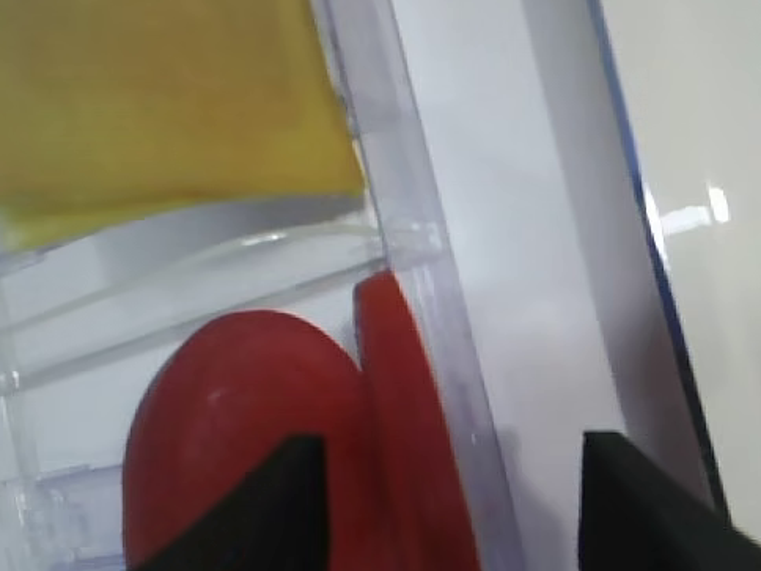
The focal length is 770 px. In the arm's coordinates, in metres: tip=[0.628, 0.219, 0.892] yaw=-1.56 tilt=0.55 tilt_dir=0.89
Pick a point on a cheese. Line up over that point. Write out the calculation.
Cheese: pixel (134, 96)
Going straight down, the gripper lands at: (470, 479)
Offset right in the image ≈ -0.072 m
Offset up in the image ≈ 0.070 m
Image right, in the arm's axes = (cos(yaw), sin(yaw)) = (cos(-1.56), sin(-1.56)) = (0.011, -1.000)
Image up, in the arm's axes = (-sin(yaw), cos(yaw)) = (1.000, 0.011)
Move = offset right × image right + offset up × image up = -0.072 × (0.011, -1.000) + 0.070 × (1.000, 0.011) = (0.069, 0.073) m
Target = tip + move = (0.628, 0.219) + (0.069, 0.073) = (0.697, 0.292) m
Distance to move = √(0.069² + 0.073²) = 0.100 m
Lined up before moving (within 0.02 m)? 0.100 ≥ 0.02, so no
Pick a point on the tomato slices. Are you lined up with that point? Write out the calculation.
Tomato slices: pixel (258, 417)
Going straight down, the gripper lands at: (470, 479)
Offset right in the image ≈ -0.052 m
Offset up in the image ≈ 0.005 m
Image right, in the arm's axes = (cos(yaw), sin(yaw)) = (cos(-1.56), sin(-1.56)) = (0.011, -1.000)
Image up, in the arm's axes = (-sin(yaw), cos(yaw)) = (1.000, 0.011)
Move = offset right × image right + offset up × image up = -0.052 × (0.011, -1.000) + 0.005 × (1.000, 0.011) = (0.004, 0.052) m
Target = tip + move = (0.628, 0.219) + (0.004, 0.052) = (0.632, 0.271) m
Distance to move = √(0.004² + 0.052²) = 0.052 m
Lined up (within 0.02 m)? 0.052 ≥ 0.02, so no
